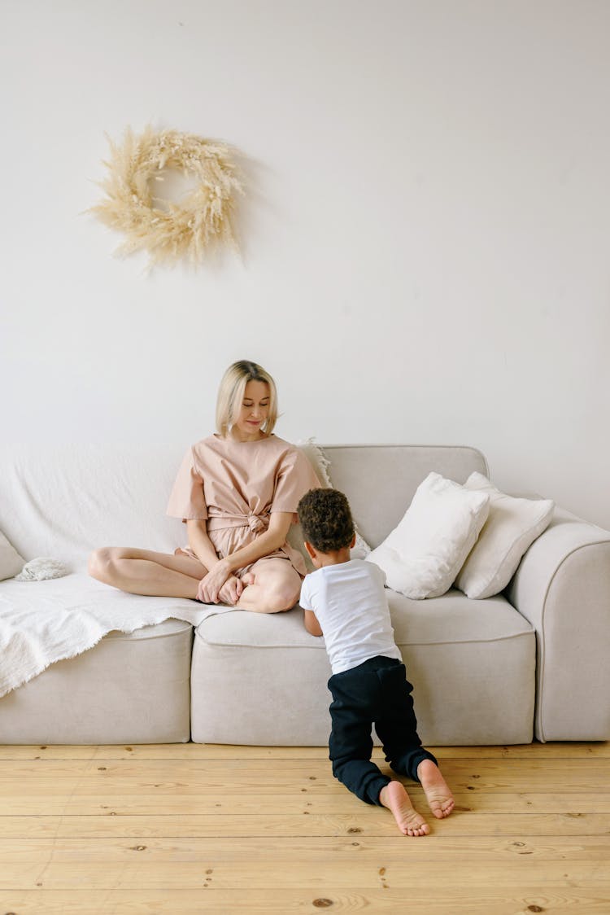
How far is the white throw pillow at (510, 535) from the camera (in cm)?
212.9
